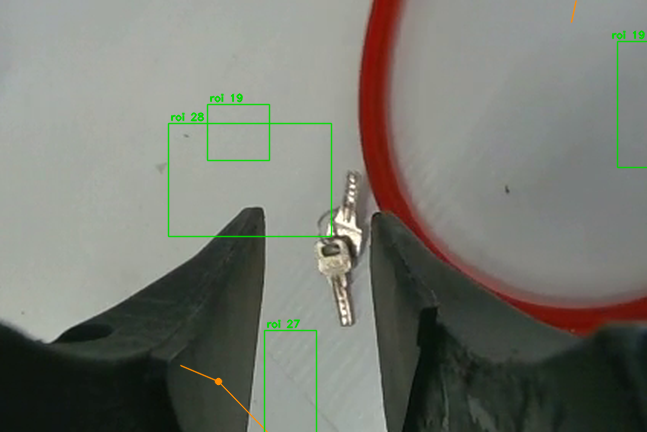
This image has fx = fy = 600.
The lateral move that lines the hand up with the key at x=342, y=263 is 1.1 cm to the right.
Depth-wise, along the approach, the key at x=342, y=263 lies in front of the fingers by 5.4 cm.
